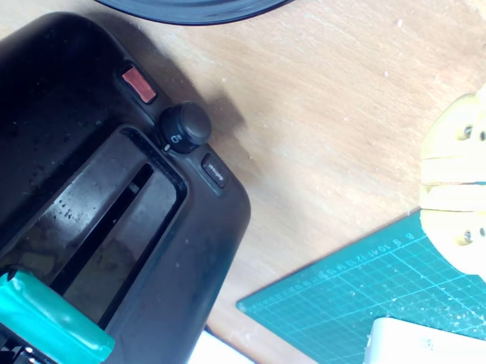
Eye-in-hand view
(1) Before I do anything, I need to know how wide the round black knob is. Give it in mm. Answer in JSON.
Solution: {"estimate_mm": 38}
(2) Let me know the depth of the small red button. Give it in mm. Answer in JSON.
Solution: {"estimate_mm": 279}
(3) What's the straight distance from the small red button over to the round black knob (mm)? Answer in JSON.
Solution: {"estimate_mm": 47}
